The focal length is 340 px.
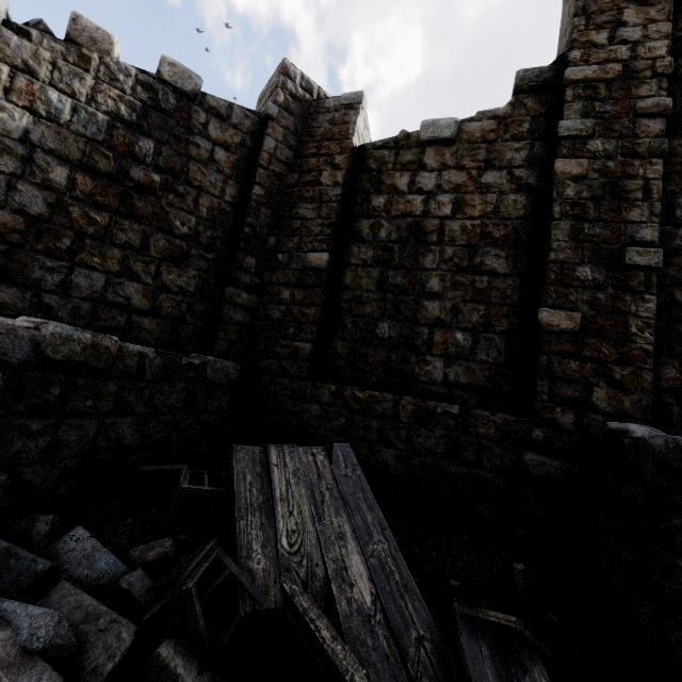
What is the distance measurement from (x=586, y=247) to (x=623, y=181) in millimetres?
1079

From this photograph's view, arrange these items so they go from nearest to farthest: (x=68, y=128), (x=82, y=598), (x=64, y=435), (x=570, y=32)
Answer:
(x=82, y=598) < (x=64, y=435) < (x=68, y=128) < (x=570, y=32)

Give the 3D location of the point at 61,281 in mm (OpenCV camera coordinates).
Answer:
(-4082, -863, 4977)

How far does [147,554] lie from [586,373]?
536cm

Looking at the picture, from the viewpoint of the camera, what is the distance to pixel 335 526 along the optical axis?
10.8 feet

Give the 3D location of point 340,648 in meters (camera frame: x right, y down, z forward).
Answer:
(0.00, 1.72, 1.91)

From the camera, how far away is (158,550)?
2938 millimetres

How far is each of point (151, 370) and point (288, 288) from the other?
112 inches

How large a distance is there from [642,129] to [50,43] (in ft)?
28.1

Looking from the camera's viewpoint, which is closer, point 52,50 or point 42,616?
point 42,616

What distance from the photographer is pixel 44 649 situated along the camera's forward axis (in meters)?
1.77

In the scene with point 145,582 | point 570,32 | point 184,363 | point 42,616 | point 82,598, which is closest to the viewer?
point 42,616

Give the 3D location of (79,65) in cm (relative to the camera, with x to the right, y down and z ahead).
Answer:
(-388, -409, 506)

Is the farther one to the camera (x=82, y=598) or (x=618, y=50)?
(x=618, y=50)

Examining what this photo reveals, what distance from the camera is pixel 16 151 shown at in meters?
4.68

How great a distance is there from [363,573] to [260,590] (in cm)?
87

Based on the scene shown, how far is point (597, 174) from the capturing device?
4945mm

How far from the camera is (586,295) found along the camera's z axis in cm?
470

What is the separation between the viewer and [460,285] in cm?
559

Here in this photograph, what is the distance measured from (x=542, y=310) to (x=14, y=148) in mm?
7627

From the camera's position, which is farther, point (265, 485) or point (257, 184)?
point (257, 184)

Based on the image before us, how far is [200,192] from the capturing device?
6.08 meters

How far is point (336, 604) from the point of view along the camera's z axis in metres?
2.66
